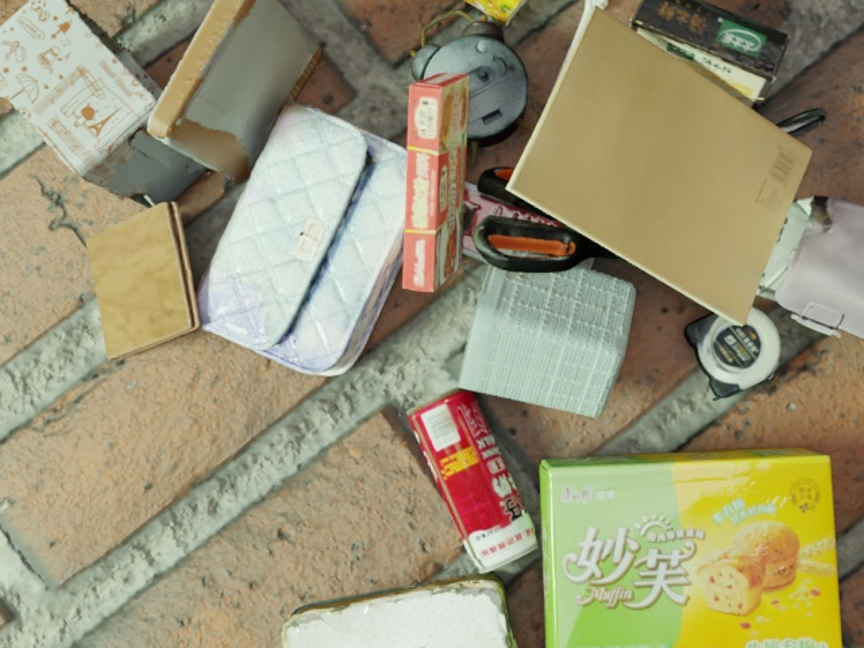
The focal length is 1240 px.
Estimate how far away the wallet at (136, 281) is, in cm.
95.5
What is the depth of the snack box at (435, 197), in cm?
91.9
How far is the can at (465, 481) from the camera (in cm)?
93.4
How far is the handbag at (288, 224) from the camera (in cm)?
95.5
